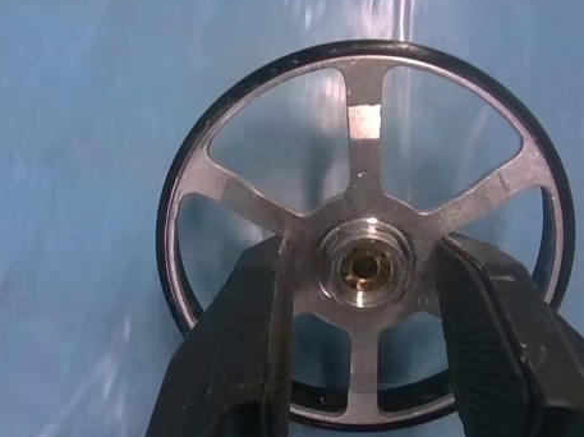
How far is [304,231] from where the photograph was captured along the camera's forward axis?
9.4 cm

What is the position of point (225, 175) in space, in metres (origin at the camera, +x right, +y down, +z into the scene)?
(-0.012, -0.008, 0.094)

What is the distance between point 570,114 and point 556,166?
7.4 cm

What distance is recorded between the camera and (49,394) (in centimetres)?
14.2

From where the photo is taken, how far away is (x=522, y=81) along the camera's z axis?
0.150 meters

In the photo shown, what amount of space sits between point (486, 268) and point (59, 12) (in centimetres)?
14.1

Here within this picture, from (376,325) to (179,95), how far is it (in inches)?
3.59

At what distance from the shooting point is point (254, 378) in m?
0.061

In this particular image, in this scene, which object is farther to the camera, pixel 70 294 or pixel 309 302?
pixel 70 294

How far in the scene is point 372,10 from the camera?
150mm

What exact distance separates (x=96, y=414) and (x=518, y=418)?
0.119 m

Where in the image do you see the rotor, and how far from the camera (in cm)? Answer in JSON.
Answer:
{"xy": [364, 123], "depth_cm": 8.9}

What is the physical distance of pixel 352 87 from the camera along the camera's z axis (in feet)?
0.288

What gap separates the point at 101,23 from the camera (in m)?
0.148

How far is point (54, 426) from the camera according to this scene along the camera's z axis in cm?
14.1

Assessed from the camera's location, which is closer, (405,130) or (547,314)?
(547,314)

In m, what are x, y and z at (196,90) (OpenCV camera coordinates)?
(-0.028, -0.038, 0.148)

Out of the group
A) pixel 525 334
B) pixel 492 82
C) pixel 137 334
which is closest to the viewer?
pixel 525 334
